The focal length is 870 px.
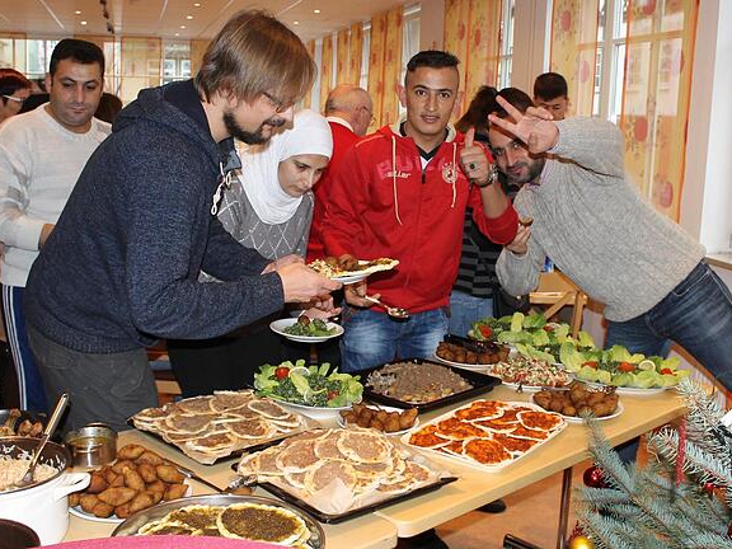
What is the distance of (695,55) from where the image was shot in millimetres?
4593

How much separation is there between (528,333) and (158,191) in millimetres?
1579

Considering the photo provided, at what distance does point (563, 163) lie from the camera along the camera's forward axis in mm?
2822

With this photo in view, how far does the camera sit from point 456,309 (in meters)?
3.50

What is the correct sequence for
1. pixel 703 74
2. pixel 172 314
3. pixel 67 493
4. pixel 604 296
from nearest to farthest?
pixel 67 493
pixel 172 314
pixel 604 296
pixel 703 74

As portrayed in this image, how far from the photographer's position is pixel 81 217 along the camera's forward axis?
1899 mm

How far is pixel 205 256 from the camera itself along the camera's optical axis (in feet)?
7.89

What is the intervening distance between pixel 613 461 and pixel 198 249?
1.03m

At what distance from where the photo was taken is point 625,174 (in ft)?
9.03

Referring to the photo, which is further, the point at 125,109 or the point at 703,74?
the point at 703,74

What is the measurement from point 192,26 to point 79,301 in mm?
12381

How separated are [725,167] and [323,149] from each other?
2700 mm

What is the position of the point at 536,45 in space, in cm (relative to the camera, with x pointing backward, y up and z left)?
(-690, 180, -134)

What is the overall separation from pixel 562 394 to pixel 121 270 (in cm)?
120

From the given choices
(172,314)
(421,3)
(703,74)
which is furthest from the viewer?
(421,3)

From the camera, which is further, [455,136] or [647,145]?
[647,145]

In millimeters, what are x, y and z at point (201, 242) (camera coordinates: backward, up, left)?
(-1987, 74, 376)

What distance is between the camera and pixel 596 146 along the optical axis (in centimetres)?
254

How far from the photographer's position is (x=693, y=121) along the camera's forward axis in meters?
4.61

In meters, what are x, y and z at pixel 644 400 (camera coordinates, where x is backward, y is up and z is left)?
(-2.49, -0.36, -0.79)

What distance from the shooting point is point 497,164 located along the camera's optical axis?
9.69 feet

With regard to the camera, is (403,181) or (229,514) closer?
(229,514)

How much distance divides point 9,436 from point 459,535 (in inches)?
82.7
